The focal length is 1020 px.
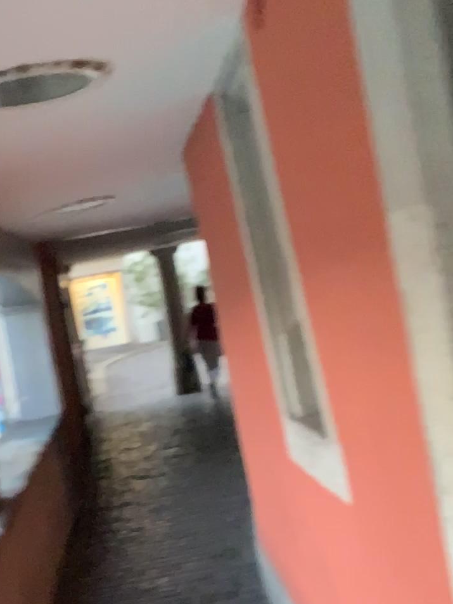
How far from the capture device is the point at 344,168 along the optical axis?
175 centimetres

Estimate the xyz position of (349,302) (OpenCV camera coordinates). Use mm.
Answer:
(234, 0, 1990)

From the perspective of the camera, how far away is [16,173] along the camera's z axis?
402 cm

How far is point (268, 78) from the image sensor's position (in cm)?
202

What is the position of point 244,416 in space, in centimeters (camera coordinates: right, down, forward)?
(6, 39, 351)

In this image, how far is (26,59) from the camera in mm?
2267

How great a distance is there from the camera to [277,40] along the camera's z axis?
1891 mm

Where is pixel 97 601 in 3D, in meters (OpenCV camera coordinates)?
(-0.58, 1.35, 4.56)

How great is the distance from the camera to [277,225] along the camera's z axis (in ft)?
9.38

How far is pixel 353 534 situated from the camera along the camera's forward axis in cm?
227

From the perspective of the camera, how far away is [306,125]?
5.86 ft

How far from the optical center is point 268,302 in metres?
3.22
